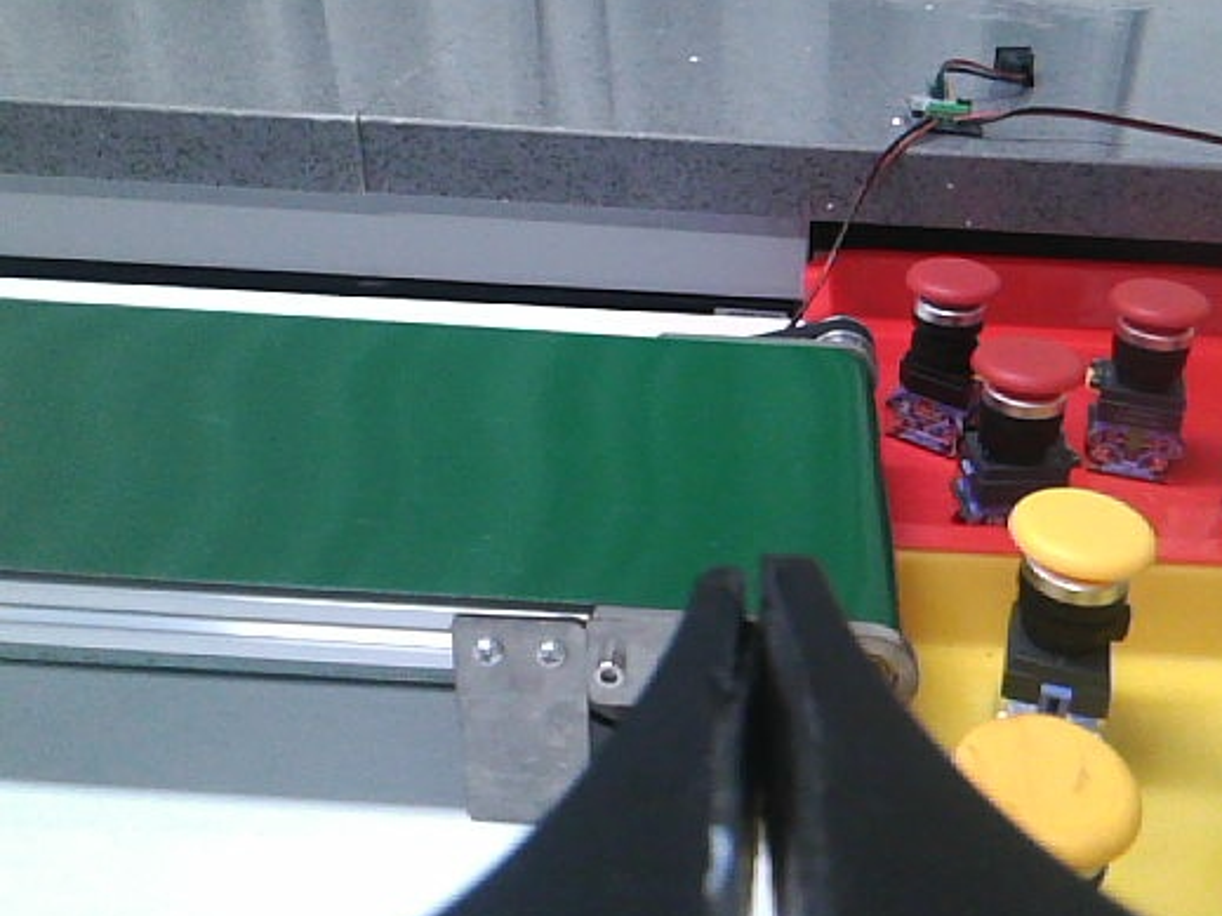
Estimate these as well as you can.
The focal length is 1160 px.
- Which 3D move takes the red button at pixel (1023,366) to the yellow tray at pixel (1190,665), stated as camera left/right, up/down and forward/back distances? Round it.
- 2 in to the right; 4 in down; 1 in back
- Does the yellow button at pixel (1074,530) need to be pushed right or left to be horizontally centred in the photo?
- left
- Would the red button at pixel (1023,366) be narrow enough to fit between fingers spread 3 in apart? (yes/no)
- yes
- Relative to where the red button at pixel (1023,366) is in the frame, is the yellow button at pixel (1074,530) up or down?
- down
